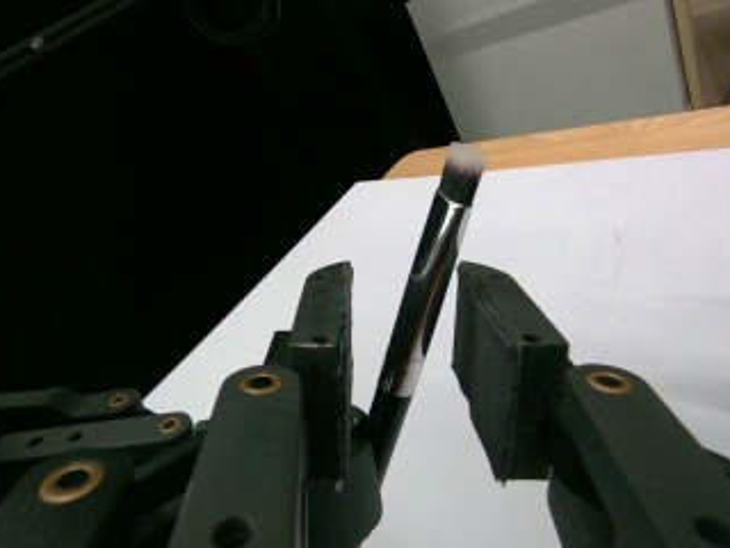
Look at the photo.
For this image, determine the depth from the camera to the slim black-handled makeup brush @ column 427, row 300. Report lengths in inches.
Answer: ~3.5 inches
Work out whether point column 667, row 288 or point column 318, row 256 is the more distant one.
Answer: Point column 318, row 256
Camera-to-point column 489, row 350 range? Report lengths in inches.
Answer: ~3.3 inches
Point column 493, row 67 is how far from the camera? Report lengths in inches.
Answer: ~61.0 inches
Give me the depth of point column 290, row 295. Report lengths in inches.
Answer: ~19.4 inches
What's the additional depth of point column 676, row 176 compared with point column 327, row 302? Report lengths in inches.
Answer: ~10.0 inches
